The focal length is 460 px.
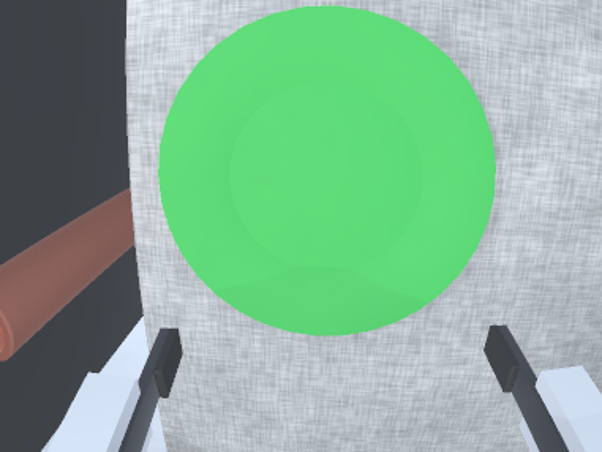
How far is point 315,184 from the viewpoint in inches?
13.49

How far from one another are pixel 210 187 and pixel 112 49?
31.13 inches

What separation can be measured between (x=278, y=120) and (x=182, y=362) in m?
0.241

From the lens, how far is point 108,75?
936 millimetres

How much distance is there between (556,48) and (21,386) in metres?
0.883

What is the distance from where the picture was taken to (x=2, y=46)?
0.570 m

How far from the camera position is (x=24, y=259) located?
47.6 centimetres

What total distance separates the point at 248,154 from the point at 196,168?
4.1cm

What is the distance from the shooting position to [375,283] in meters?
0.358

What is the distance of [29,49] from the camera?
640 millimetres

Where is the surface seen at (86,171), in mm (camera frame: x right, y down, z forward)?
(-451, -112, 887)

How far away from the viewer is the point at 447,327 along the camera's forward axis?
1.236 ft

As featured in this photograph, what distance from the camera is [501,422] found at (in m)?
0.408

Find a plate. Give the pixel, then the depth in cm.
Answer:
(327,171), 33.9 cm

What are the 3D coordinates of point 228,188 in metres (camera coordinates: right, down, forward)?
(-0.056, -0.028, 0.349)
